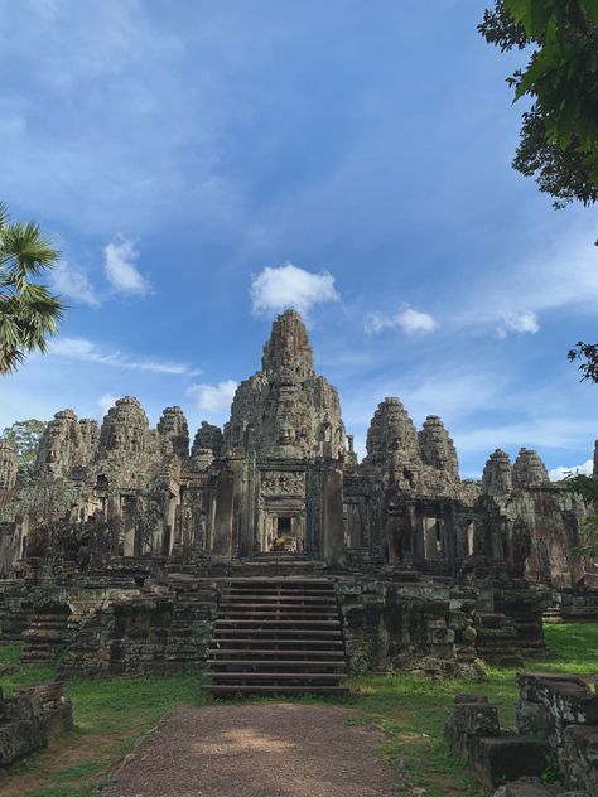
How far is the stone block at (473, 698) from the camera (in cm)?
617.4
